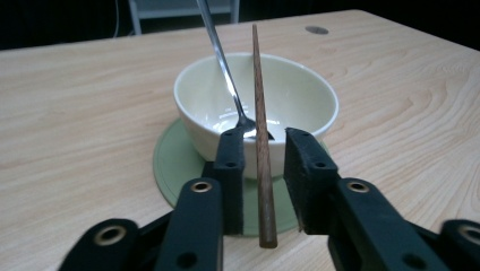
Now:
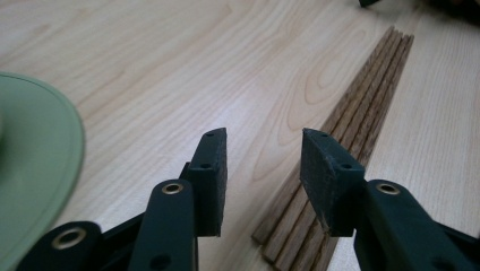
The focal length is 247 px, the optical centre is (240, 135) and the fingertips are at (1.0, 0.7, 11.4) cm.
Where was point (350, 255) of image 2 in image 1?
out of view
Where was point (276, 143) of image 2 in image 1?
[471, 208]
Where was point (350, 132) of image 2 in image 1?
out of view
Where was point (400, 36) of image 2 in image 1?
out of view
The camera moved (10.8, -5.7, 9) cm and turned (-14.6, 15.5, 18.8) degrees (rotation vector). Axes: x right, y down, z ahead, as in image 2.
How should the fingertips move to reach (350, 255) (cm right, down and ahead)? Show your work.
In image 1: out of view, so can't triangulate
Depth by eye ≈ 12.2 cm
Right of the camera = (x − centre x) × depth ÷ focal length = (350 − 240) × 12.2 ÷ 247 = 5.4 cm
Down from the camera = (y − centre y) × depth ÷ focal length = (255 − 135) × 12.2 ÷ 247 = 5.9 cm
From the fingertips = (right, down, depth) − fingertips = (5.4, 5.9, 12.2) − (1.0, 0.7, 11.4) = (4.4, 5.2, 0.8) cm
Between the fingers? no
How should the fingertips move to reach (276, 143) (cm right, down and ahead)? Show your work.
In image 1: (471, 208)
Lens distortion: small
With the camera's turn undone = (471, 208) rotated by (14.6, -15.5, -18.8) degrees = (368, 83)
Parallax in x = 368 − 276 = 92 px
Pixels from centre = 368 − 240 = 128 px
Depth = (focal length × move right − pixels from centre × move ahead) ÷ parallax = (247 × 10.8 − 128 × 9) ÷ 92 = (2667.6 − 1152) ÷ 92 = 1515.6 ÷ 92 = 16.5 cm
Right of the camera = (x − centre x) × depth ÷ focal length = (276 − 240) × 16.5 ÷ 247 = 2.4 cm
Down from the camera = (y − centre y) × depth ÷ focal length = (143 − 135) × 16.5 ÷ 247 = 0.5 cm
From the fingertips = (right, down, depth) − fingertips = (2.4, 0.5, 16.5) − (1.0, 0.7, 11.4) = (1.4, -0.2, 5.1) cm
Between the fingers? no
